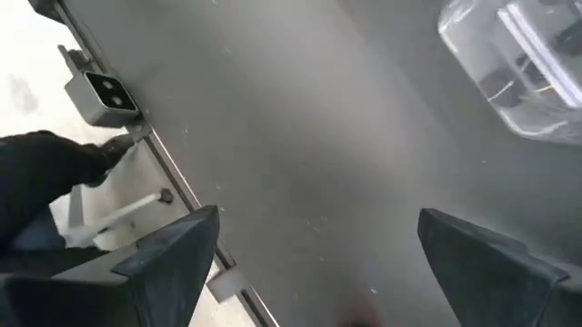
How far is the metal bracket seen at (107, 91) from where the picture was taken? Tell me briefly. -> 11.1 inches, roughly.
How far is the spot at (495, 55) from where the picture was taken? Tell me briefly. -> 10.3 inches, roughly.
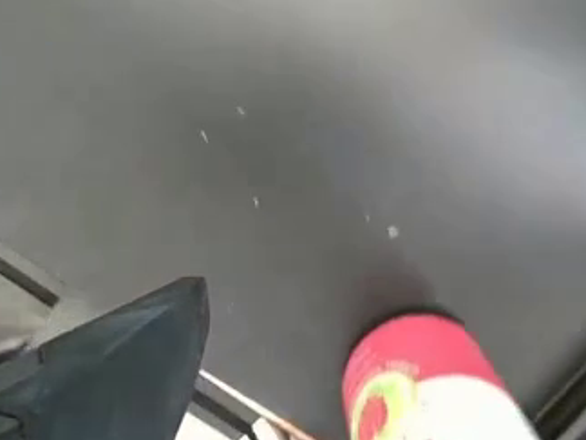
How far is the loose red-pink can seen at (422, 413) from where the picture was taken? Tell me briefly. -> 7.9 inches, roughly.
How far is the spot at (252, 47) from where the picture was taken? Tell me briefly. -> 9.4 inches, roughly.
